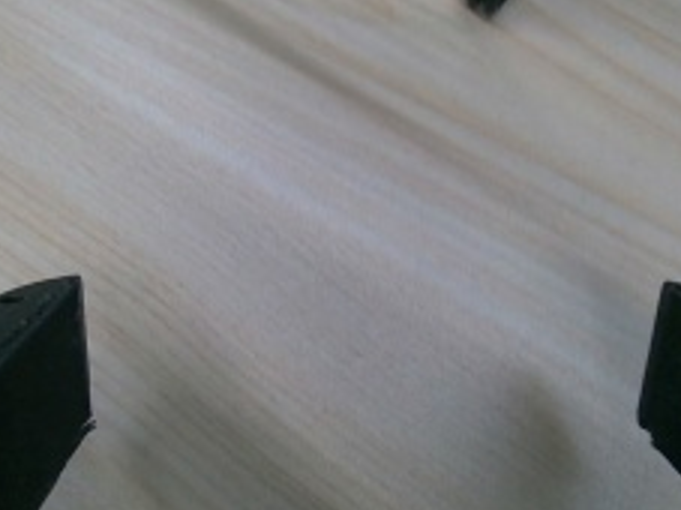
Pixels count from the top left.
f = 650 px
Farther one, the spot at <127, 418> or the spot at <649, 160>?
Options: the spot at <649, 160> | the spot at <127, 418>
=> the spot at <649, 160>
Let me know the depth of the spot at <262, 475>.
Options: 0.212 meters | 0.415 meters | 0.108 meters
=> 0.108 meters
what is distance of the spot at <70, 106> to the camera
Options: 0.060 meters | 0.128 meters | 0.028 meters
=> 0.128 meters
